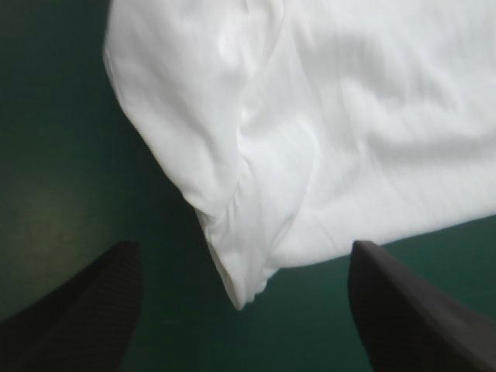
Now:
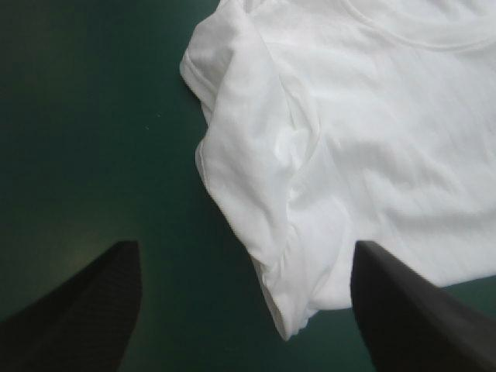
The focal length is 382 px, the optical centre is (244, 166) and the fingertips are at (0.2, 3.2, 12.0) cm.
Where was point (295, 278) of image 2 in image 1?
[249, 230]
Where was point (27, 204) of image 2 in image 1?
out of view
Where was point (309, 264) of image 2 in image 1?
[267, 211]
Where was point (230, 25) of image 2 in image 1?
out of view
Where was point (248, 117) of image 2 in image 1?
out of view
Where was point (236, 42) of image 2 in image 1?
out of view
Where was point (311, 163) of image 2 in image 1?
[271, 65]
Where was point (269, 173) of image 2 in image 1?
[210, 79]
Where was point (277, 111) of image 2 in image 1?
out of view
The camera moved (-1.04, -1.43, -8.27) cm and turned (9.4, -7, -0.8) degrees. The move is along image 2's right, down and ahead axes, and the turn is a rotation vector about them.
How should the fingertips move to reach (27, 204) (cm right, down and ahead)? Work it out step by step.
In image 1: out of view, so can't triangulate
Depth: about 30.6 cm
Right of the camera: about -17.2 cm
Down from the camera: about 3.0 cm
From the fingertips = (right, down, depth) - fingertips = (-17.2, 3.0, 30.6) - (0.2, 3.2, 12.0) = (-17.4, -0.2, 18.6) cm
Would the fingertips close on that exact spot? no
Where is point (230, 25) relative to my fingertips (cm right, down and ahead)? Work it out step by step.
In image 1: out of view, so can't triangulate
Depth: about 29.3 cm
Right of the camera = (x - centre x) * depth / focal length = (230 - 244) * 29.3 / 382 = -1.1 cm
Down from the camera = (y - centre y) * depth / focal length = (25 - 166) * 29.3 / 382 = -10.8 cm
From the fingertips = (right, down, depth) - fingertips = (-1.1, -10.8, 29.3) - (0.2, 3.2, 12.0) = (-1.3, -14.0, 17.3) cm
Would the fingertips close on that exact spot? no
